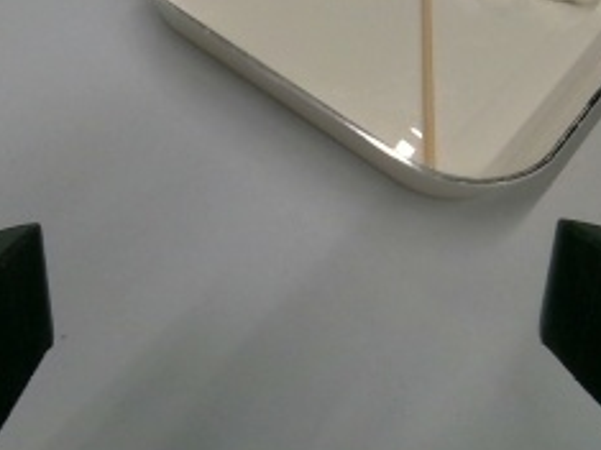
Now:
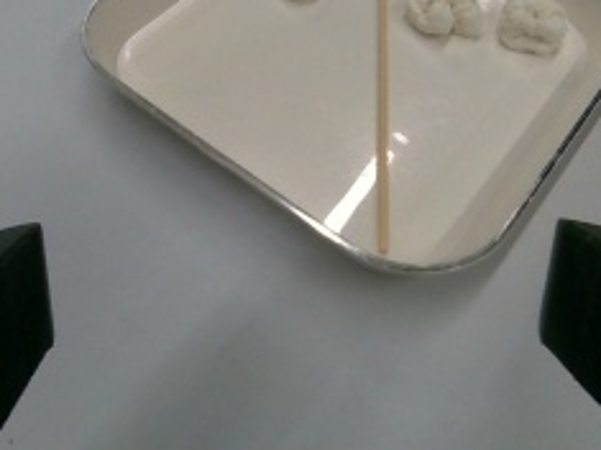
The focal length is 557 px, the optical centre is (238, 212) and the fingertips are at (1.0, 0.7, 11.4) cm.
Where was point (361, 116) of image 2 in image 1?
[407, 55]
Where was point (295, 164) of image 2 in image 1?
[343, 93]
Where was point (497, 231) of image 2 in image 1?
[547, 152]
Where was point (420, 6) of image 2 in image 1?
out of view
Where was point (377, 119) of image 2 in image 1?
[422, 58]
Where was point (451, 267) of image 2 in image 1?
[502, 180]
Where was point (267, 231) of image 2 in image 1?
[313, 156]
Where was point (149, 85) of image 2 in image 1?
[199, 18]
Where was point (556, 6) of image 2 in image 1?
out of view
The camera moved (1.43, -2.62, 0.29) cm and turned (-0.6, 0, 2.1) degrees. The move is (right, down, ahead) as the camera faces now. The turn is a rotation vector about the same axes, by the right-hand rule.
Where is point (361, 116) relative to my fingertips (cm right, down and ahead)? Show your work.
In image 1: (407, 55)
Lens distortion: small
Without the rotation = (407, 55) rotated by (0.6, 0, -2.1) degrees = (402, 43)
Shift in y = 43 − 116 = -73 px
Pixels from centre = 43 − 212 = -169 px
Depth = (focal length × move down − pixels from centre × move ahead) / shift = (557 × (-2.62) − (-169) × 0.29) / (-73) = (-1459.34 − (-49.01)) / (-73) = -1410.33 / (-73) = 19.3 cm
Right of the camera = (x − centre x) × depth / focal length = (361 − 238) × 19.3 / 557 = 4.3 cm
Down from the camera = (y − centre y) × depth / focal length = (116 − 212) × 19.3 / 557 = -3.3 cm
Offset = (right, down, depth) − fingertips = (4.3, -3.3, 19.3) − (1.0, 0.7, 11.4) = (3.3, -4.0, 7.9) cm
Between the fingers? no
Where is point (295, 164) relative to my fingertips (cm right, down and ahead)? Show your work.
In image 1: (343, 93)
Lens distortion: small
Without the rotation = (343, 93) rotated by (0.6, 0, -2.1) degrees = (339, 83)
Shift in y = 83 − 164 = -81 px
Pixels from centre = 83 − 212 = -129 px
Depth = (focal length × move down − pixels from centre × move ahead) / shift = (557 × (-2.62) − (-129) × 0.29) / (-81) = (-1459.34 − (-37.41)) / (-81) = -1421.93 / (-81) = 17.6 cm
Right of the camera = (x − centre x) × depth / focal length = (295 − 238) × 17.6 / 557 = 1.8 cm
Down from the camera = (y − centre y) × depth / focal length = (164 − 212) × 17.6 / 557 = -1.5 cm
Offset = (right, down, depth) − fingertips = (1.8, -1.5, 17.6) − (1.0, 0.7, 11.4) = (0.8, -2.2, 6.2) cm
Between the fingers? no
